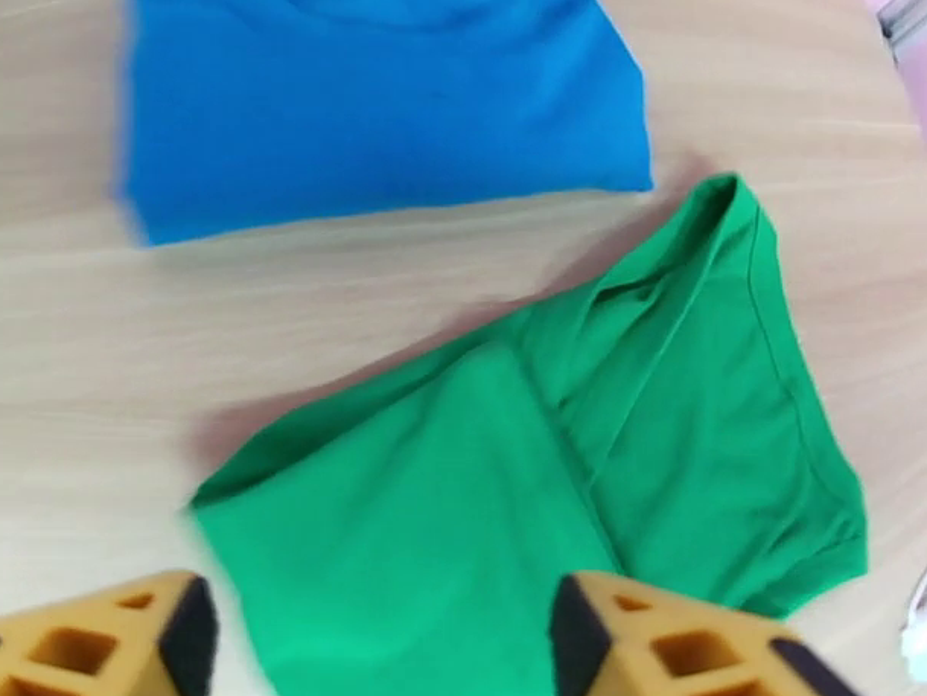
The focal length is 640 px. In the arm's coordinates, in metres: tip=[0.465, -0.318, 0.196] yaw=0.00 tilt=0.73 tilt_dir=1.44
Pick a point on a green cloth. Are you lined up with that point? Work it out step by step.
Green cloth: at (632, 427)
Where the gripper would land, going straight down: (331, 508)
Offset right in the picture ≈ 0.146 m
Offset up in the picture ≈ 0.031 m
Picture right, in the arm's axes = (cos(yaw), sin(yaw)) = (cos(0.00), sin(0.00)) = (1.000, 0.000)
Picture up, in the arm's axes = (-sin(yaw), cos(yaw)) = (0.000, 1.000)
Move = offset right * picture right + offset up * picture up = 0.146 * (1.000, 0.000) + 0.031 * (0.000, 1.000) = (0.146, 0.031) m
New position = tip + move = (0.465, -0.318) + (0.146, 0.031) = (0.611, -0.287) m
Distance to move = sqrt(0.146^2 + 0.031^2) = 0.149 m
Lined up (within 0.02 m)? 0.149 >= 0.02, so no
